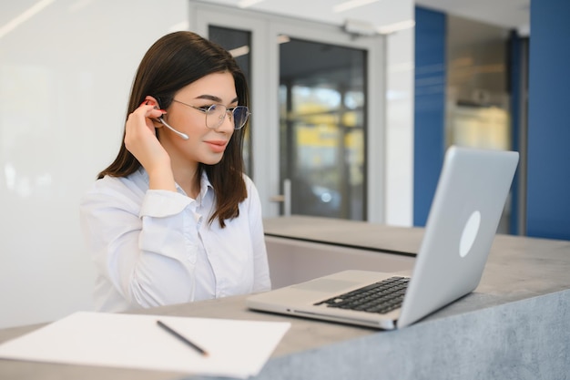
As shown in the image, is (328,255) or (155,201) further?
(328,255)

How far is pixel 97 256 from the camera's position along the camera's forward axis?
149cm

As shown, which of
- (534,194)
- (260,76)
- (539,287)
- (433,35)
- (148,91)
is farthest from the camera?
(433,35)

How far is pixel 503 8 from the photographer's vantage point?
5.73 m

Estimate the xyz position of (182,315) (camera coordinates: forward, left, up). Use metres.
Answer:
(0.99, 0.17, -0.21)

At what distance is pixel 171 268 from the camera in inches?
55.2

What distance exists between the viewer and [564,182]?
2.21 m

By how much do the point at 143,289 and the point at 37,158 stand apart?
204 centimetres

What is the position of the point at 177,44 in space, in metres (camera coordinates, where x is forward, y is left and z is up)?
(1.62, 0.30, 0.40)

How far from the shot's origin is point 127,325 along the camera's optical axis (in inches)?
35.1

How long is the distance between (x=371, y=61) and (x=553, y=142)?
8.72 feet

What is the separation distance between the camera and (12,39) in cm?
304

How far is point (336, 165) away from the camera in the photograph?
183 inches

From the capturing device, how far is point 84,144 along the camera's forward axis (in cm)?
328

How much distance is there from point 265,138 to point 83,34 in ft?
4.58

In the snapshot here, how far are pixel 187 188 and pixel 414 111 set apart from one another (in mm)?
4309

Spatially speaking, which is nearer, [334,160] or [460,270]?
[460,270]

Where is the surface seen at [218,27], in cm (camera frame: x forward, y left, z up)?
(386, 43, 106)

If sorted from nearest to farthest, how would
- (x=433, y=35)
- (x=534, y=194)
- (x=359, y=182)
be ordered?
(x=534, y=194) < (x=359, y=182) < (x=433, y=35)

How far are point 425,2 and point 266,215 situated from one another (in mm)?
2689

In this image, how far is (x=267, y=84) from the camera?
4102 millimetres

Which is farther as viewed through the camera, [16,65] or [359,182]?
[359,182]

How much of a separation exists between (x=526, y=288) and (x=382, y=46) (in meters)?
3.81
